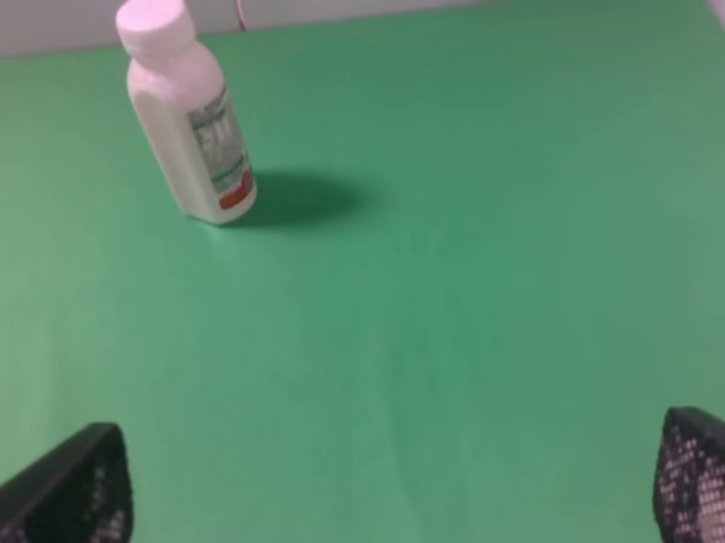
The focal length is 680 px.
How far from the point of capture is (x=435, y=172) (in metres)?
0.497

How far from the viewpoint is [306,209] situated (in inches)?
19.21

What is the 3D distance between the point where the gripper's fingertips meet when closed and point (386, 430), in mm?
260

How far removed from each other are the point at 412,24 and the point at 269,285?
1.008 ft

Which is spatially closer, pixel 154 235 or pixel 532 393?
pixel 532 393

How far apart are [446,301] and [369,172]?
0.433ft

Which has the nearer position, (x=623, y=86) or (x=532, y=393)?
(x=532, y=393)

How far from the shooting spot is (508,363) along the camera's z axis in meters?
0.391

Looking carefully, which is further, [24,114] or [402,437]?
[24,114]

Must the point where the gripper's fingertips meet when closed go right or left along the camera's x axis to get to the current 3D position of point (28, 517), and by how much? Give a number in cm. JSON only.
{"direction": "left", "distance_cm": 4.7}

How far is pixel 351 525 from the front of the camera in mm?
344

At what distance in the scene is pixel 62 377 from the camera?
0.421m

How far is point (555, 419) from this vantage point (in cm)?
36.7

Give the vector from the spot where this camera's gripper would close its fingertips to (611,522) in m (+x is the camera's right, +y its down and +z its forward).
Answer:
(0.116, 0.087, 0.211)

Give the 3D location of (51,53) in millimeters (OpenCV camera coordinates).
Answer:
(-282, -204, 630)

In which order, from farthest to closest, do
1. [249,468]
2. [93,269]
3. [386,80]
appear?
[386,80] > [93,269] > [249,468]

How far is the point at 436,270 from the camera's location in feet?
1.443

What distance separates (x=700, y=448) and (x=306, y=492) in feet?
0.914

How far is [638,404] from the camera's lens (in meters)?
0.367

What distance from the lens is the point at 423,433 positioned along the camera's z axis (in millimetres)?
370

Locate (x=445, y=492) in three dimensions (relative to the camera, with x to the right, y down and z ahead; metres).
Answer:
(0.044, 0.110, 0.349)

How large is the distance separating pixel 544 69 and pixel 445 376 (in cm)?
29.7

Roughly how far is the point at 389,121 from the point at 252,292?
18.7 cm

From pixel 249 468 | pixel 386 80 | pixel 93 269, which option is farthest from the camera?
pixel 386 80

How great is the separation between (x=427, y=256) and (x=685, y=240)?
6.32 inches

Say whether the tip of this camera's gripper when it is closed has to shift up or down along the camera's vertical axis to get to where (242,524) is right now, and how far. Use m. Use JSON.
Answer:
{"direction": "down", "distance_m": 0.096}

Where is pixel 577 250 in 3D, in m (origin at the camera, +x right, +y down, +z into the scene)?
(0.138, -0.016, 0.436)
